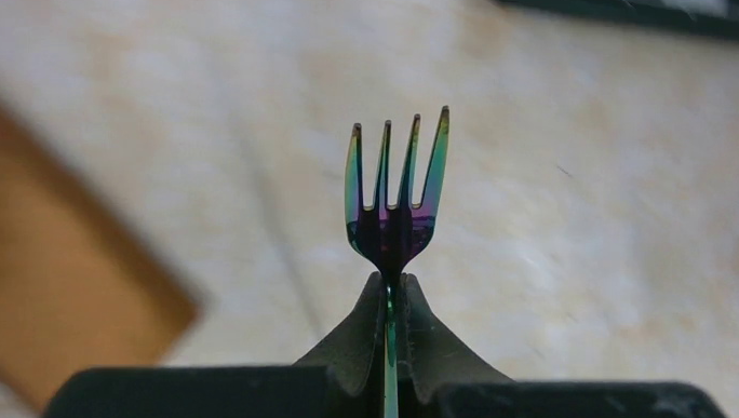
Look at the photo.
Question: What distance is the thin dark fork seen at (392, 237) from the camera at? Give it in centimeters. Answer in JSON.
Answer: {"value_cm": 12.9}

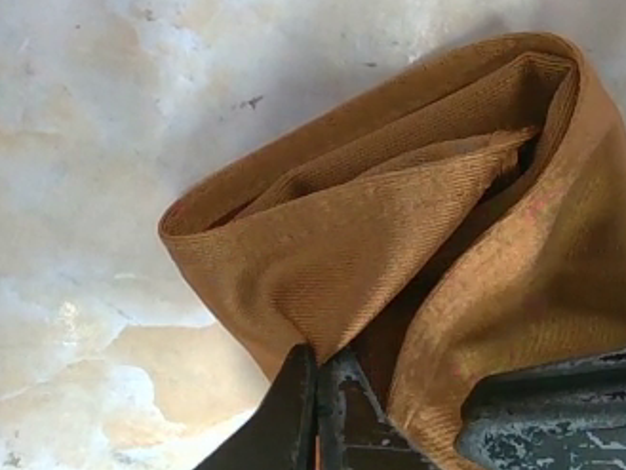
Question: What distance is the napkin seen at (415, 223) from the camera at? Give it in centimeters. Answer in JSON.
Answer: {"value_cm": 13.8}

